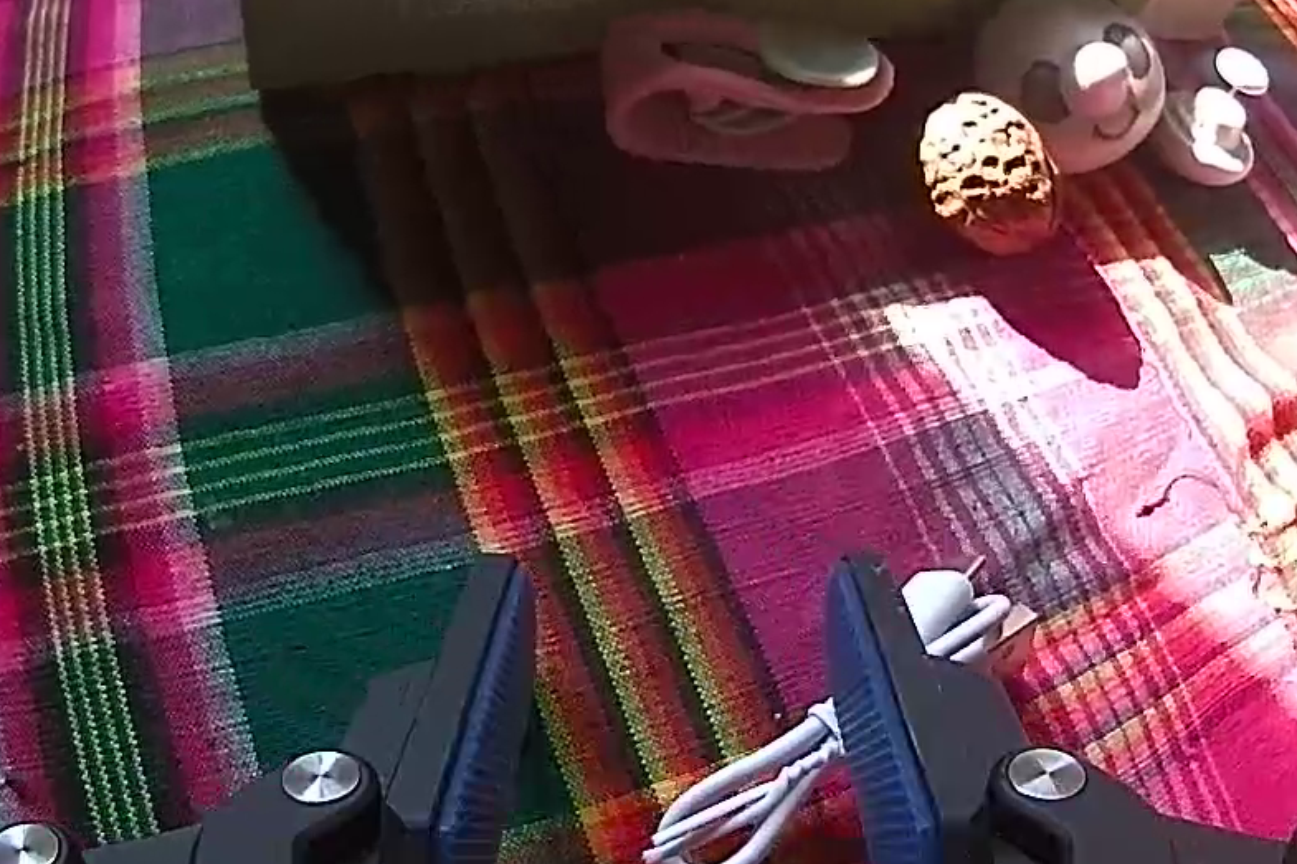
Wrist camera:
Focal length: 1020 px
To wedge a folded napkin into the gap between the walnut at (987, 164) and the pink clip at (711, 90), which side of the pink clip at (711, 90) should it go against, from the camera's view: right or left?

Right.

Which horizontal direction in the camera image points from the walnut at (987, 164) toward the pink clip at (711, 90): left or right?

Left.

